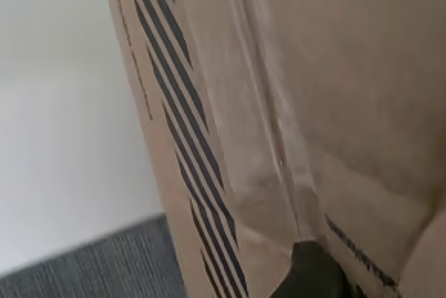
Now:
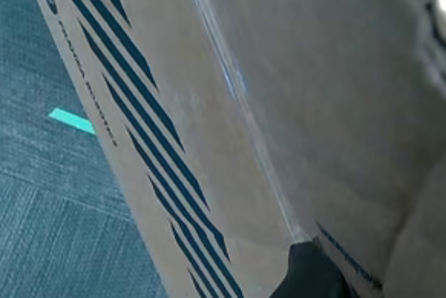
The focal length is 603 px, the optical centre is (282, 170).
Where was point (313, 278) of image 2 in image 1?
on the gripper
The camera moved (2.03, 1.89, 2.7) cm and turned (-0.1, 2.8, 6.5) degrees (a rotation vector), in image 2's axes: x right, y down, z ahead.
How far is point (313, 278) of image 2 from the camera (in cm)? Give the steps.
Match in image 1: it moves with the camera, so can't triangulate
Depth ≈ 8.6 cm
